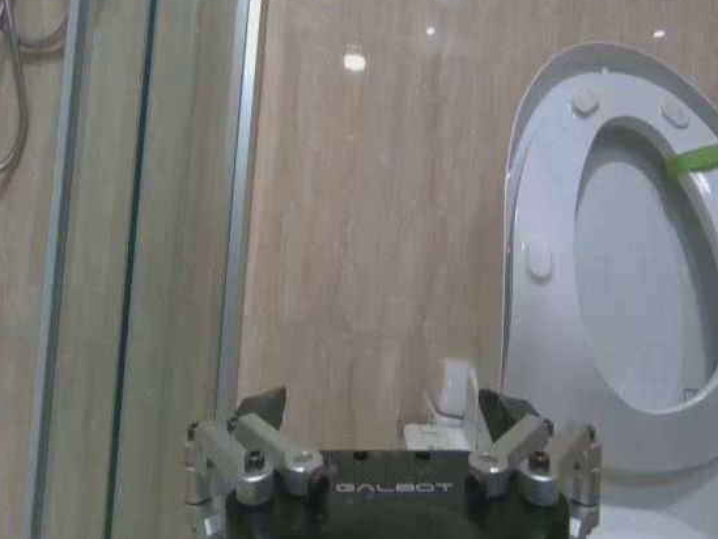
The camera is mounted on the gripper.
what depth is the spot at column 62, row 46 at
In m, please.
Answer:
0.853 m.
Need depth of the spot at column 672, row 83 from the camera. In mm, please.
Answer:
648 mm.
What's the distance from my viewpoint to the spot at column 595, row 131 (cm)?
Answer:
60.0 cm.
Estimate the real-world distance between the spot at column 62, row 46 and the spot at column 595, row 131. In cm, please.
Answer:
98.1 cm.
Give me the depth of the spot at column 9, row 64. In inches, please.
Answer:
33.4 in.
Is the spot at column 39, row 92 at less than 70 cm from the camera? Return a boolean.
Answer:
False
